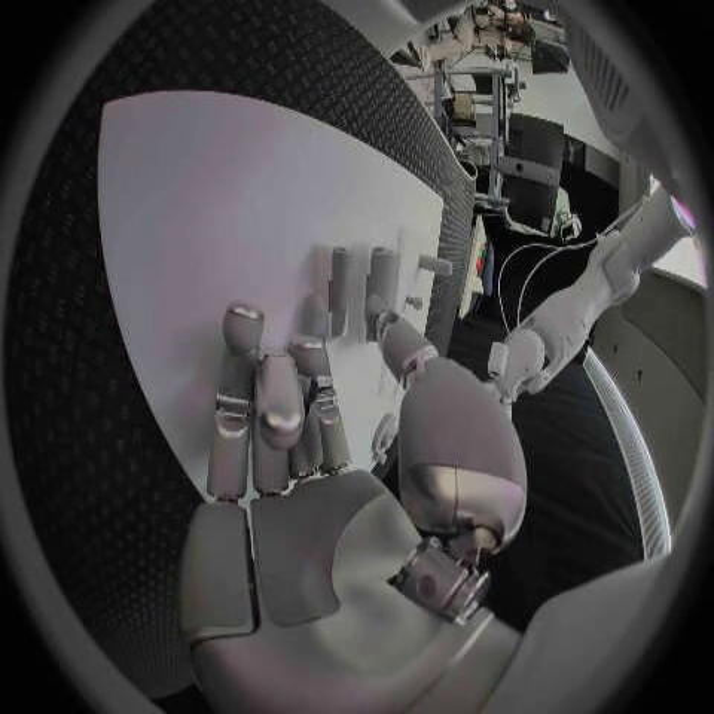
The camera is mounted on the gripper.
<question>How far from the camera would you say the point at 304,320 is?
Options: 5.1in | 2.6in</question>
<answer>5.1in</answer>
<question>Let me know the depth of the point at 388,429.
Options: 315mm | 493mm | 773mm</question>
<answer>315mm</answer>
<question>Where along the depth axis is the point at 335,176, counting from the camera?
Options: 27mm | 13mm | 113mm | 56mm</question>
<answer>113mm</answer>
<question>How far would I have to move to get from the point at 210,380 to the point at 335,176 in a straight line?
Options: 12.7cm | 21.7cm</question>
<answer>12.7cm</answer>
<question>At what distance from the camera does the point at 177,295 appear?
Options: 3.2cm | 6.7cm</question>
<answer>6.7cm</answer>
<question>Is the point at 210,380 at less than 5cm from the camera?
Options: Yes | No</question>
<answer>No</answer>
